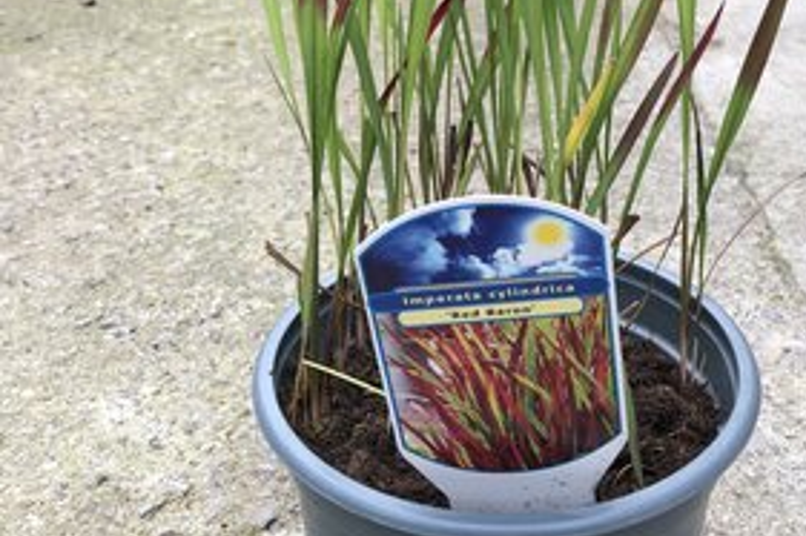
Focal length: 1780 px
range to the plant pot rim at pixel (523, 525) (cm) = 66.2
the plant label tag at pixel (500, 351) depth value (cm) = 66.8
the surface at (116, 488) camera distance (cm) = 80.2
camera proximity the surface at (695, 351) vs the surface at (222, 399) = surface at (695, 351)
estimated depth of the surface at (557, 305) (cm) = 66.0
